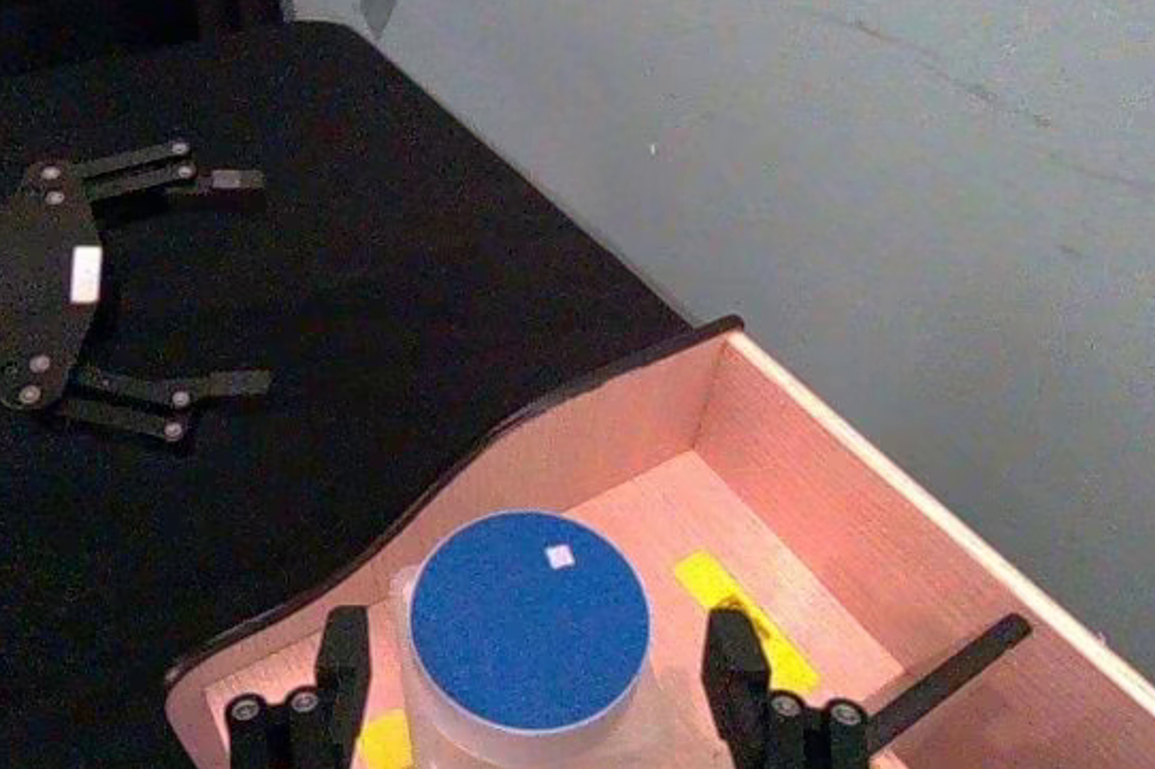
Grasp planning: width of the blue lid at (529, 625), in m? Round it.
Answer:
about 0.05 m
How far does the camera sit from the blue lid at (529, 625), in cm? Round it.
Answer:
about 17 cm
